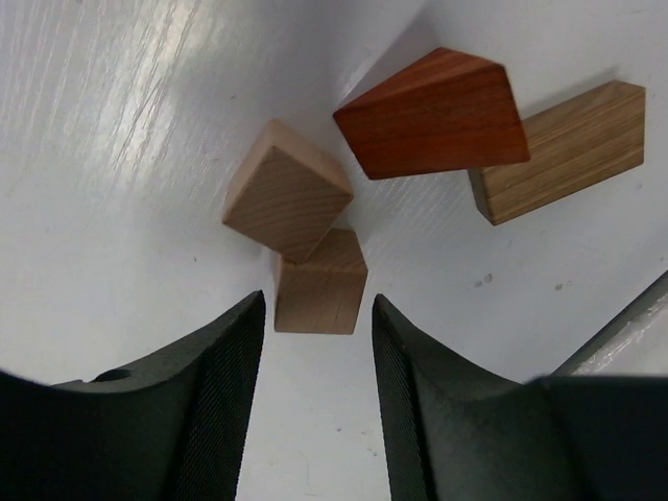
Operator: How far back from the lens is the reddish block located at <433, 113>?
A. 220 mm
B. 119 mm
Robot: B.
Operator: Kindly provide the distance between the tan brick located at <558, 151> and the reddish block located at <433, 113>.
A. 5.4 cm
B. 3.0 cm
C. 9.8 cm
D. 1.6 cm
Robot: A.
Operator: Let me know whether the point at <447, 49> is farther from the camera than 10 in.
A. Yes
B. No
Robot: B.
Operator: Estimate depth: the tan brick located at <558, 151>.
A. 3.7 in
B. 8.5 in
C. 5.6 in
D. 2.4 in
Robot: C.
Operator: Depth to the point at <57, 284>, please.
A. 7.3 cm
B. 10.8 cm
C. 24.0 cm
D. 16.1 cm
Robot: D.
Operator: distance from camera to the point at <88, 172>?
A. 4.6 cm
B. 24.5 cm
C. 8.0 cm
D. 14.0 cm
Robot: D.
